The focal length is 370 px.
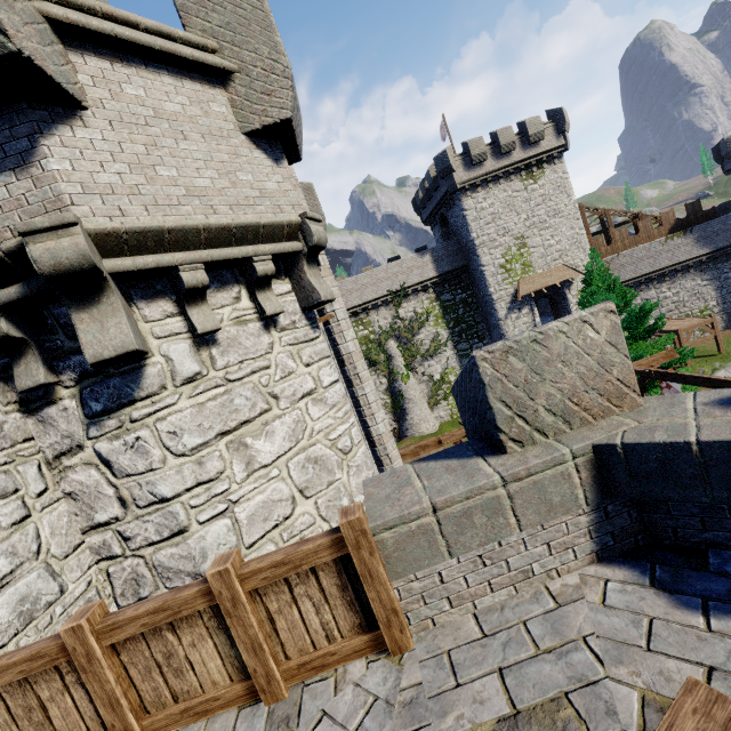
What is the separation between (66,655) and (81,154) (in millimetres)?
4604

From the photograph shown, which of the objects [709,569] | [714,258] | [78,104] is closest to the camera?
[709,569]

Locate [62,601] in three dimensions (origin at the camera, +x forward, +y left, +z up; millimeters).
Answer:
(3873, 3213, -2499)

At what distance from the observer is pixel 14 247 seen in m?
3.52

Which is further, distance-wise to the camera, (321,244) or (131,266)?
(321,244)

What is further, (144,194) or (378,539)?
(144,194)

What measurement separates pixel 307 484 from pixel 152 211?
4146mm

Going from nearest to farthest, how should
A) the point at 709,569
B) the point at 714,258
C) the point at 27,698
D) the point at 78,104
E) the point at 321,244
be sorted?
1. the point at 709,569
2. the point at 27,698
3. the point at 78,104
4. the point at 321,244
5. the point at 714,258

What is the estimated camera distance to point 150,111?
4.40 meters

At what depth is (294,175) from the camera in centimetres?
775

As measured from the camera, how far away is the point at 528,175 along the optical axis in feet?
103

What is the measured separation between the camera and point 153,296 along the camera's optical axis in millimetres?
4508

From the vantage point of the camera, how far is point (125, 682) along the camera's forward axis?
2.95 metres

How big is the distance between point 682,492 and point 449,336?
3299cm

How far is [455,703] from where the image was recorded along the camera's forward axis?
247 centimetres

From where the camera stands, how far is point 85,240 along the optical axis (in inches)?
140

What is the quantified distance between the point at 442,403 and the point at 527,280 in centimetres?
1354

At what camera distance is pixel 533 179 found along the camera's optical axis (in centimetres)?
3134

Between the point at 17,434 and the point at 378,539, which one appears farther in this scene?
the point at 17,434

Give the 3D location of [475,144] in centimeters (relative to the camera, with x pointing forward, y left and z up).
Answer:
(2981, -899, 1803)

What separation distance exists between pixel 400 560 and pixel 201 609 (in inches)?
65.1

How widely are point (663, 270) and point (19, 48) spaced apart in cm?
4332

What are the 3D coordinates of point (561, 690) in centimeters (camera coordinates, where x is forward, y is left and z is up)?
(233, -125, -207)
